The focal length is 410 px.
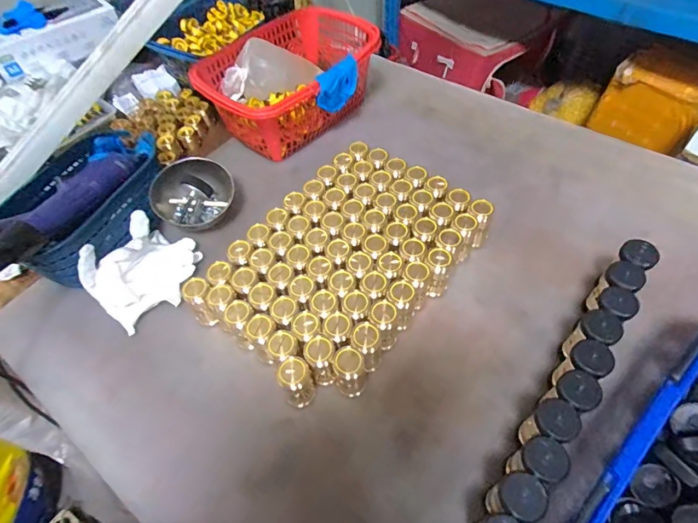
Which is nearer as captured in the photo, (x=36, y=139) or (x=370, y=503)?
(x=370, y=503)

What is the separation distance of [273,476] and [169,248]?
31.0cm

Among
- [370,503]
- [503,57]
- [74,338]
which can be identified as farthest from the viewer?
[503,57]

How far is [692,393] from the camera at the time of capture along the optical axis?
1.152 feet

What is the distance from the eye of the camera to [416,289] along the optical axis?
46.5 cm

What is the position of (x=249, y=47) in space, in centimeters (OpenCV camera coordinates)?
(-15.3, -33.0, 64.0)

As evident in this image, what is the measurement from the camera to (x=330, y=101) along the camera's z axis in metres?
0.627

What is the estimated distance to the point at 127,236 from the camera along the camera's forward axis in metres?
0.550

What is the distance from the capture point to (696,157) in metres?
0.821

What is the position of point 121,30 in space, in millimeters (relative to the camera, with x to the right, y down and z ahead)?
(-286, -290, 519)

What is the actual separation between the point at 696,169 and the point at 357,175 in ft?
1.573

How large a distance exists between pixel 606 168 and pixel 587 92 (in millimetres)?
974

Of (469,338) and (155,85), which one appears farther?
(155,85)

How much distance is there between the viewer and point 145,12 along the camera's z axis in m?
0.512

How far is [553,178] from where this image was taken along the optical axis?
611 millimetres

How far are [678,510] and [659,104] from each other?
1.129m

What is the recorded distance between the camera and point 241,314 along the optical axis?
0.439 meters

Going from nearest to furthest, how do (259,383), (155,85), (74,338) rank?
(259,383) < (74,338) < (155,85)

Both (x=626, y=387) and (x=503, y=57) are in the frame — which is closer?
(x=626, y=387)

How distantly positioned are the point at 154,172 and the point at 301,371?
36.3cm

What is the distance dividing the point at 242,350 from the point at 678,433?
1.395 feet

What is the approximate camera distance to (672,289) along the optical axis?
1.595 feet

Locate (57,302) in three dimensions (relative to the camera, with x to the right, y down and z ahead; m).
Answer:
(-0.376, 0.054, 0.533)
